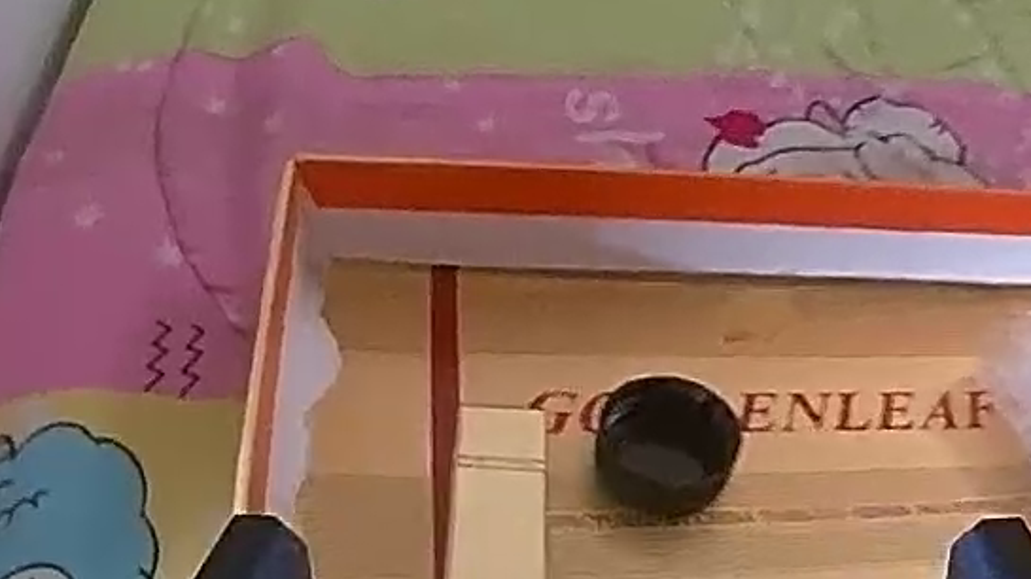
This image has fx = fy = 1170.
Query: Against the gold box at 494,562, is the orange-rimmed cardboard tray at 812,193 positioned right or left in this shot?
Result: Right.
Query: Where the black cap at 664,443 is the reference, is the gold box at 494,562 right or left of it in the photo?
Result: Left.
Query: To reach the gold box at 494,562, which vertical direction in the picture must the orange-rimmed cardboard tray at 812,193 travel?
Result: Down.
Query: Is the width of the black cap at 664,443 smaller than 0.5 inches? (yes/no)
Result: No.
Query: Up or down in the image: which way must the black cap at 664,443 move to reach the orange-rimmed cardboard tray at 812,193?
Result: Up.
